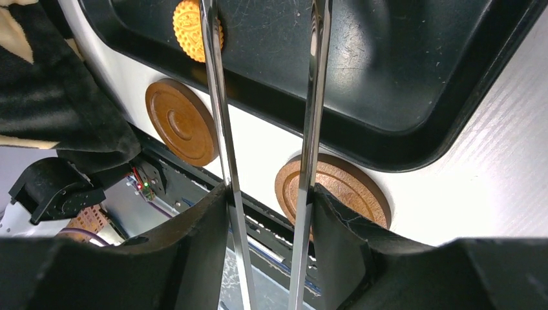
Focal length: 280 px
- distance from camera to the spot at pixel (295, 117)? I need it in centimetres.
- about 20.5 cm
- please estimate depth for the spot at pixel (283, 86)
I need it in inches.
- about 8.5 in
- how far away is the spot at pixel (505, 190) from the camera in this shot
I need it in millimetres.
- about 163 mm
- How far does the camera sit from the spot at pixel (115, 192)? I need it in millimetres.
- about 669 mm
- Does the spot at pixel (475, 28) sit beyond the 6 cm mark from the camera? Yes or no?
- yes
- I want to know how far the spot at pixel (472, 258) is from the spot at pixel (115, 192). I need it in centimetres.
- about 75.5 cm
